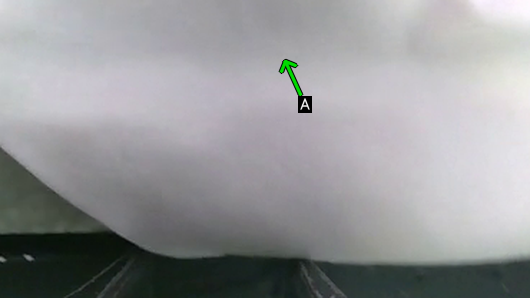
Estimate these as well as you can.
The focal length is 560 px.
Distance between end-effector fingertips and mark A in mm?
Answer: 55
